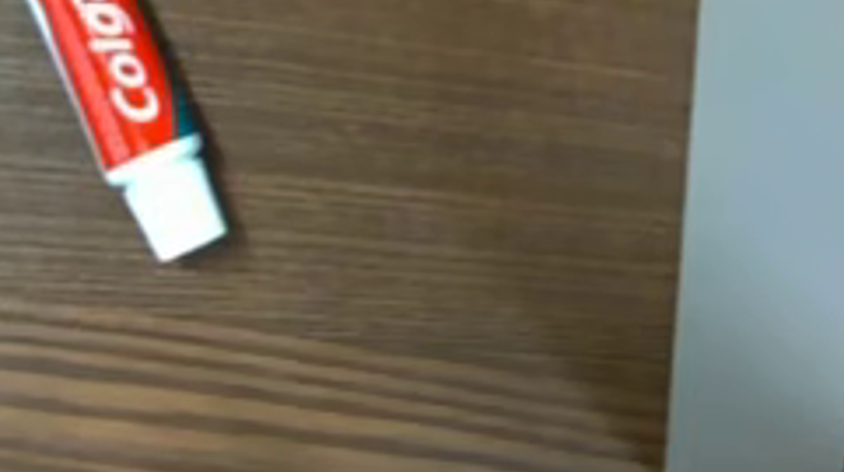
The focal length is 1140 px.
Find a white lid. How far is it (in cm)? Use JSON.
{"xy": [169, 190], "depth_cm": 23.9}
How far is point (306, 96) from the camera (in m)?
0.266
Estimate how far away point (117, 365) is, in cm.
25.2
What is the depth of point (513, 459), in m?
0.266
